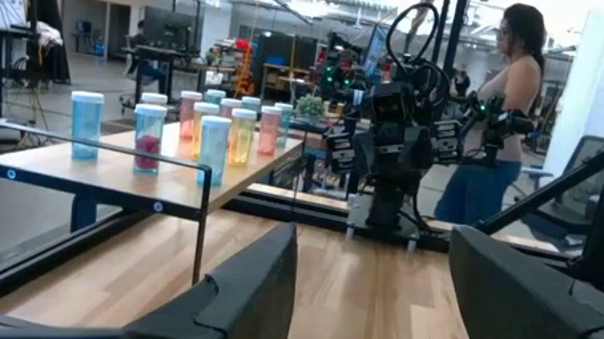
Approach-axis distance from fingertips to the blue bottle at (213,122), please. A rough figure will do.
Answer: Still 11 in.
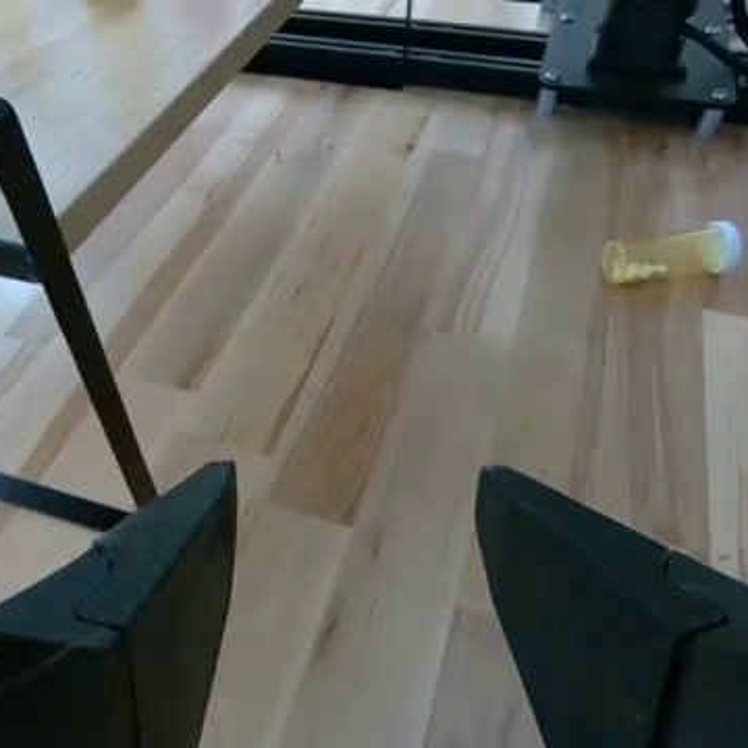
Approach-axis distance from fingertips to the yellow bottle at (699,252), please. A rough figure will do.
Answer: Still 10 in.
